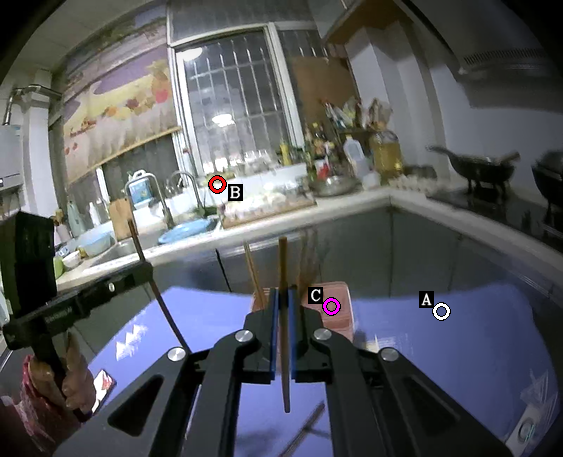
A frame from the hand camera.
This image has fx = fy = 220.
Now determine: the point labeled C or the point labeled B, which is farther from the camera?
The point labeled B
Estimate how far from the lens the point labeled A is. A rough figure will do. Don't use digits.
Three hundred fifty-seven millimetres
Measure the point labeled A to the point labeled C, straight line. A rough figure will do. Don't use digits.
Two hundred fifty-nine millimetres
